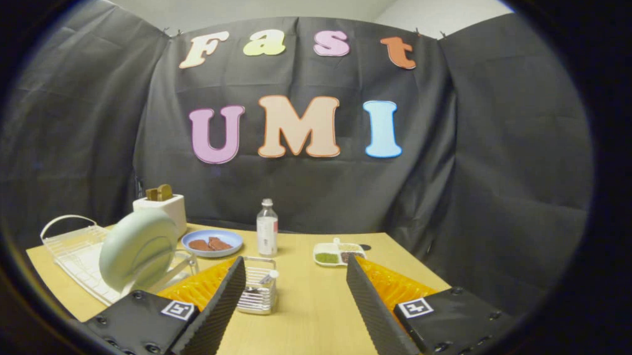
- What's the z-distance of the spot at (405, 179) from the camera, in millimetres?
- About 866 mm.
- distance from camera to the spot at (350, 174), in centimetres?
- It's roughly 89.7 cm from the lens.
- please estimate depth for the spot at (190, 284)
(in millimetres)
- The camera is 85 mm from the spot at (190, 284).
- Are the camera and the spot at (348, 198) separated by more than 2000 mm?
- no
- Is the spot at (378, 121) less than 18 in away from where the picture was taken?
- no
